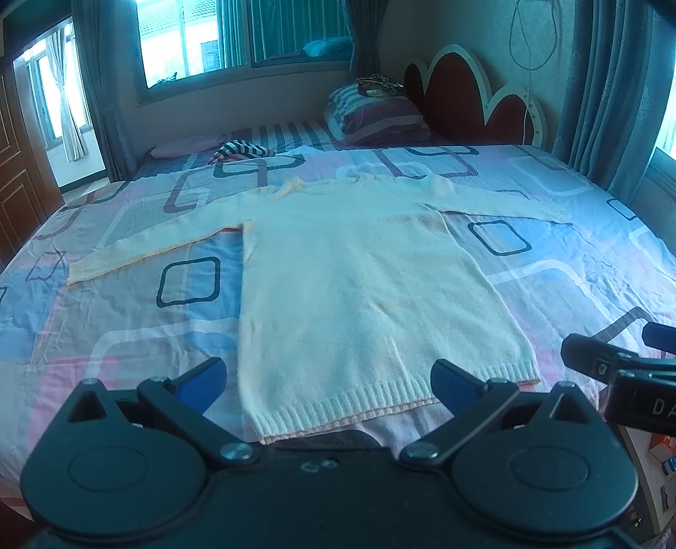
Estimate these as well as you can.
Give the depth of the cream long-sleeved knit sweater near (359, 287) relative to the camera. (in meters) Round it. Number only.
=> 0.44
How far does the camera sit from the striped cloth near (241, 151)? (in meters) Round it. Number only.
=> 1.23
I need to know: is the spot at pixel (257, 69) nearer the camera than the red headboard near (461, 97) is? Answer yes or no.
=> no
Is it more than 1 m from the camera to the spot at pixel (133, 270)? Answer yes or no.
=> no
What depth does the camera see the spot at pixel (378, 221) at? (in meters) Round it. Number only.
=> 0.57
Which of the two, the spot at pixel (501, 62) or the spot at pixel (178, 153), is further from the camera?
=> spot at pixel (178, 153)
